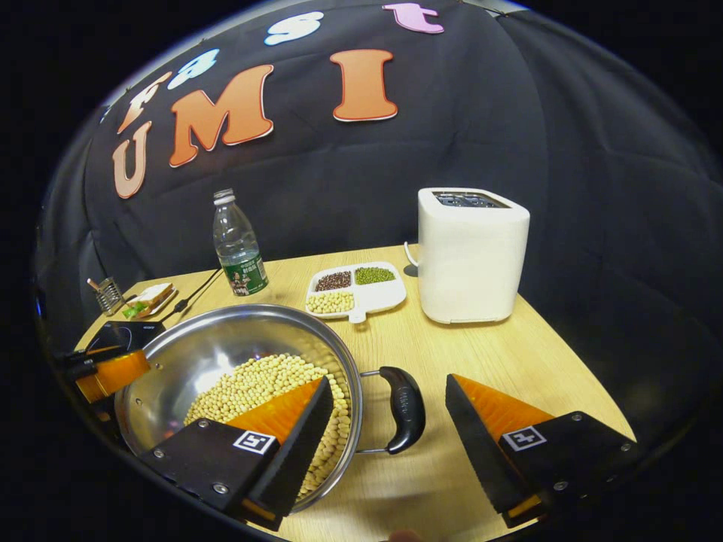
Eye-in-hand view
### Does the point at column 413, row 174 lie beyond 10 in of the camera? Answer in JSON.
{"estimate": true}

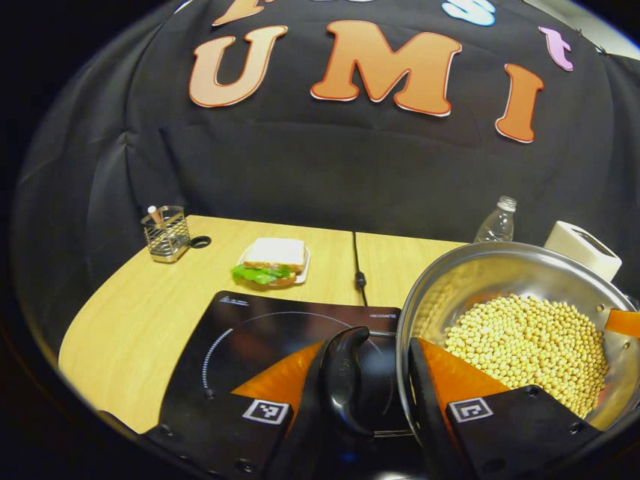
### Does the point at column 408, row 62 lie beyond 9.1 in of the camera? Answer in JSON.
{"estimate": true}

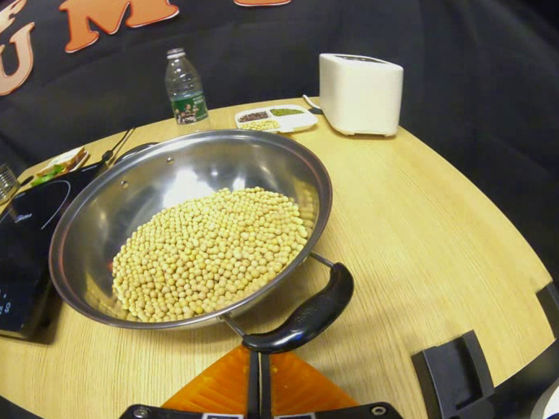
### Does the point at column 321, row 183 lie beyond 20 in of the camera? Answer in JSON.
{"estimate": false}

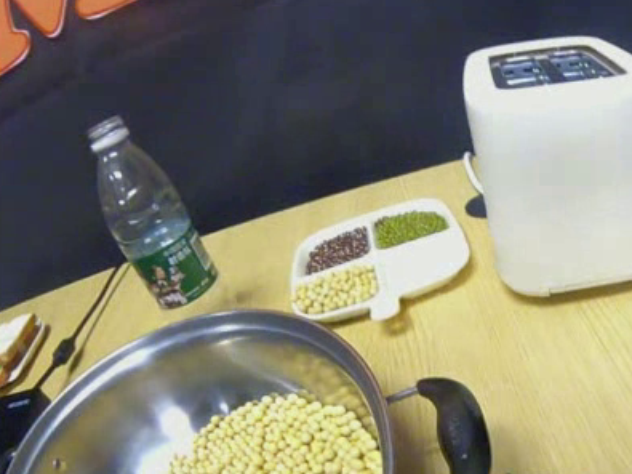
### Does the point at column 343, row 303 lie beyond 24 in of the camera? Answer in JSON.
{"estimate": false}

